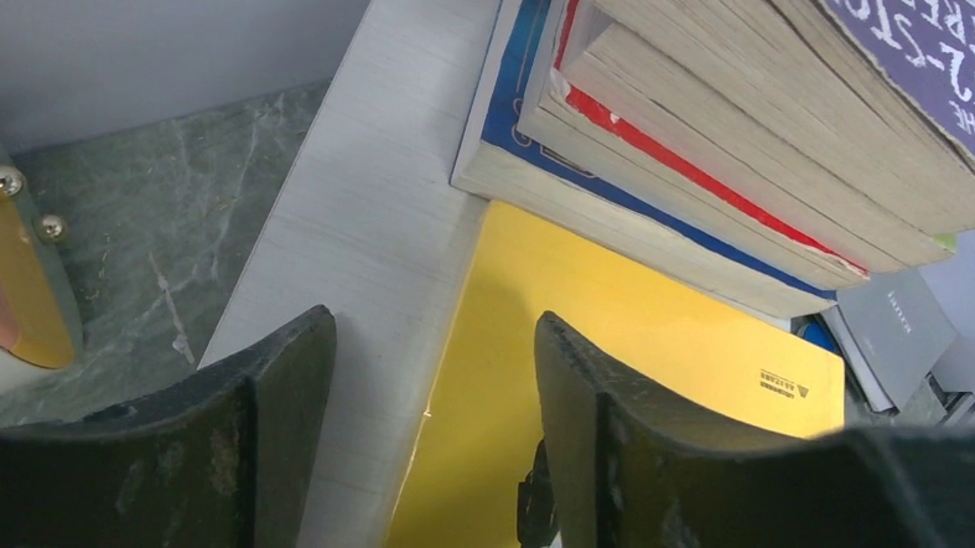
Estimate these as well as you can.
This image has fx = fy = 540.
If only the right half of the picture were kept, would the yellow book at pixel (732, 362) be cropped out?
no
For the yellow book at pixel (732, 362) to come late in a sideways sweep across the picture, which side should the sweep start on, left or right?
left
